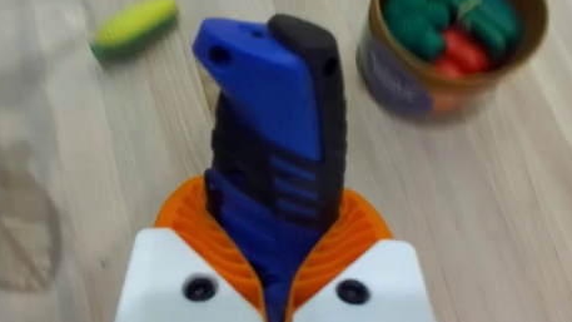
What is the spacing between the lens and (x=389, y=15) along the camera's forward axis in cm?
41.2

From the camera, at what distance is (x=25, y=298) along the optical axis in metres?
0.357

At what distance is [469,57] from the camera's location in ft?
1.327

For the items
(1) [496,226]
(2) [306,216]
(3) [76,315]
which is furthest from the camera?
(1) [496,226]

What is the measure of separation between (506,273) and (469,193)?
74mm

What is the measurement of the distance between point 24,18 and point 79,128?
4.92 inches

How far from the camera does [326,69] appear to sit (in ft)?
0.496

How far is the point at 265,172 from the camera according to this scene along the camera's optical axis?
0.163 metres

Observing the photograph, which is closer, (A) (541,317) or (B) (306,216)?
(B) (306,216)

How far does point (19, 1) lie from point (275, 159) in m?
0.393

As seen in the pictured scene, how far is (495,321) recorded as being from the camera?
15.45 inches

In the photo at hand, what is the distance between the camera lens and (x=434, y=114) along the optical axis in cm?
43.5

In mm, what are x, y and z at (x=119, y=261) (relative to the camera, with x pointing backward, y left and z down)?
(-372, 138, 83)

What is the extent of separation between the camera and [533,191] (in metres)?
0.427

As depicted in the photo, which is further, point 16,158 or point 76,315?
point 16,158

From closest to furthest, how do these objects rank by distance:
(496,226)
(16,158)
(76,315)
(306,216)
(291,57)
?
(291,57) < (306,216) < (76,315) < (16,158) < (496,226)

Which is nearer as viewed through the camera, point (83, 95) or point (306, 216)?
point (306, 216)

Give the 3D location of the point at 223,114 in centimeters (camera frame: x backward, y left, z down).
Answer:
(-16.4, 2.3, -1.7)

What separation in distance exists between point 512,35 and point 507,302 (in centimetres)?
22.9

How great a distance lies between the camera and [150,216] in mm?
384

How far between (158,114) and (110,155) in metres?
0.056

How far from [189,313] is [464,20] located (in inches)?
15.00

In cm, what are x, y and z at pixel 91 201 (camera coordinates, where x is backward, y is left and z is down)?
(-38.2, 16.6, 3.4)
